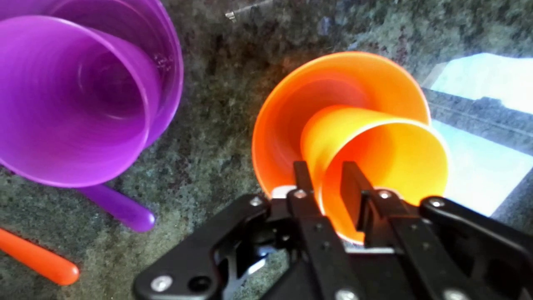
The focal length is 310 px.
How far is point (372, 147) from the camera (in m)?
0.237
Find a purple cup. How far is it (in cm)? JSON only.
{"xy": [75, 108], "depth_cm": 19.5}
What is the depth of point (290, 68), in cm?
22.7
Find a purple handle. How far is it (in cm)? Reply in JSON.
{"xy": [120, 208], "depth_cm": 24.2}
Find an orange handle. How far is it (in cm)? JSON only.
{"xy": [37, 257], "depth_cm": 24.9}
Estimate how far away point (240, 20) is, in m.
0.212
